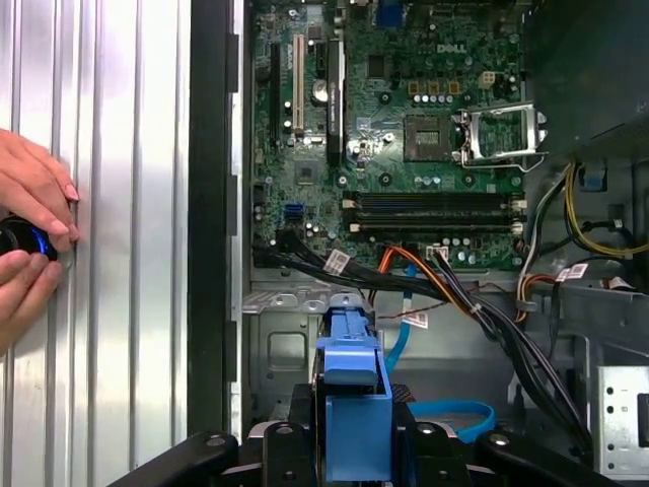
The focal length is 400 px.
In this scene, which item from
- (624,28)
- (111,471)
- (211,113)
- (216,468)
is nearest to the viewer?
(216,468)

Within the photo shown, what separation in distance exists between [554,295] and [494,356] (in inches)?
4.10

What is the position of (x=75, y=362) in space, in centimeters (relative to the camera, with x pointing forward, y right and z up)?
(37.8, -23.4, -10.9)

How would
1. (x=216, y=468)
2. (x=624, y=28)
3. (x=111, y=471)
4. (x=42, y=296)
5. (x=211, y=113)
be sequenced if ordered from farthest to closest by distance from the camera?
(x=111, y=471)
(x=42, y=296)
(x=624, y=28)
(x=211, y=113)
(x=216, y=468)

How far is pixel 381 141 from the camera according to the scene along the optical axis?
0.364 metres

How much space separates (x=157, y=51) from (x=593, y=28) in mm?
369

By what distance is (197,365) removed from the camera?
0.203 metres

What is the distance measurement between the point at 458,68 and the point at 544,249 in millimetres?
182

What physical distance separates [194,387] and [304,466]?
0.128 meters

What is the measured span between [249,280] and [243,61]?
0.199 metres

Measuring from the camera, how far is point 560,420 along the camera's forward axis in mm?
248

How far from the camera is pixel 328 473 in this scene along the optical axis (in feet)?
0.411

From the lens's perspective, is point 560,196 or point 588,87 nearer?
point 588,87

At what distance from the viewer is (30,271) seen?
33.8 cm

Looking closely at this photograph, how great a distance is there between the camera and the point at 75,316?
1.246ft

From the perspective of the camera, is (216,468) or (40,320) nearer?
(216,468)

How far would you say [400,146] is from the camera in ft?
1.194

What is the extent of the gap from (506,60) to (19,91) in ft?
1.524

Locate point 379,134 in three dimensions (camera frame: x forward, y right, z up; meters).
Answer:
(0.364, 0.052, 0.103)

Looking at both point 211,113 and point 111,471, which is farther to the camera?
point 111,471

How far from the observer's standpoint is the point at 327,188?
1.190 ft

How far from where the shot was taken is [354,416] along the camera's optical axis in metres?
0.127

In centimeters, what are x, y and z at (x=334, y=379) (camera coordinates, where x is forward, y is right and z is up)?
(12.7, 0.4, -4.2)
